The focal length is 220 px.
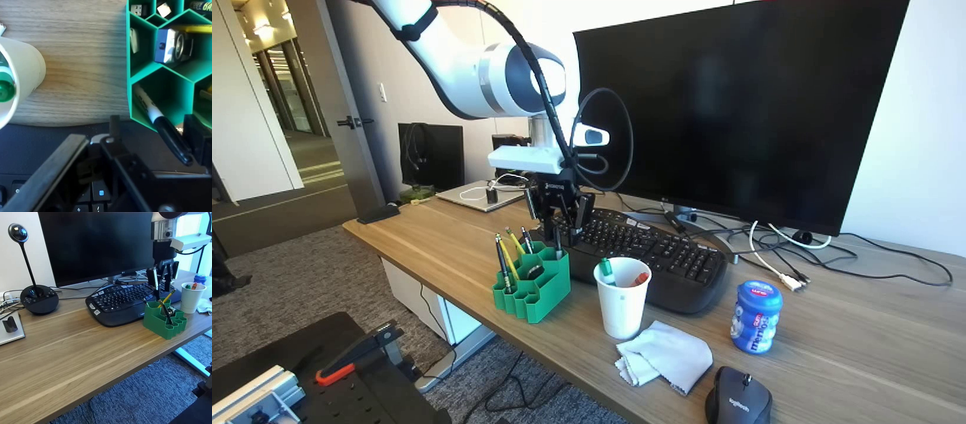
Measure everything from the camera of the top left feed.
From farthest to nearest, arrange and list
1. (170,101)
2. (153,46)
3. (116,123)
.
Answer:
(170,101)
(153,46)
(116,123)

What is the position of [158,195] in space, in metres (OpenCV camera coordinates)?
(0.018, 0.031, 0.074)

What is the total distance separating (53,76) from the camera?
0.273 metres

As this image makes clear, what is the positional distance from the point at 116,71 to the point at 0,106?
13.4cm

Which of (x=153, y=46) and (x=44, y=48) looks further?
(x=44, y=48)

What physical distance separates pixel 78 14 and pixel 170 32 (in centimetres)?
12.4

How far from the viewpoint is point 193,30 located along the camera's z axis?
0.200 metres

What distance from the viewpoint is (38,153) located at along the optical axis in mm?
276

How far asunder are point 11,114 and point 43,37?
125mm

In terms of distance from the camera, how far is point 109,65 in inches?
10.38

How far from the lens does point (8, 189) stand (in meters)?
0.283

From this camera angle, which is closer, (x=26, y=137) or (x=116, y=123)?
(x=116, y=123)

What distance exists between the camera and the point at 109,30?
253 mm

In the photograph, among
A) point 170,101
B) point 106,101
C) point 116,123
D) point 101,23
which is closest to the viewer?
point 116,123

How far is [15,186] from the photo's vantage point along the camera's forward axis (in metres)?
0.277

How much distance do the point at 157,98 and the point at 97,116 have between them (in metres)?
0.082

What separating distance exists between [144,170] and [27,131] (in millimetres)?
220

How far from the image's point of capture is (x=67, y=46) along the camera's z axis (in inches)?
10.31

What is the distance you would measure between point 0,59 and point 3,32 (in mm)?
77

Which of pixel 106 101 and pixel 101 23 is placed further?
pixel 106 101

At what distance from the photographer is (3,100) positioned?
163 millimetres

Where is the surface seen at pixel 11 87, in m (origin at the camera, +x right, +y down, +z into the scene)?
(-0.070, -0.013, 0.163)

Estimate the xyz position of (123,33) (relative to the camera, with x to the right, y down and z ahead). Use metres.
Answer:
(0.020, -0.085, 0.253)
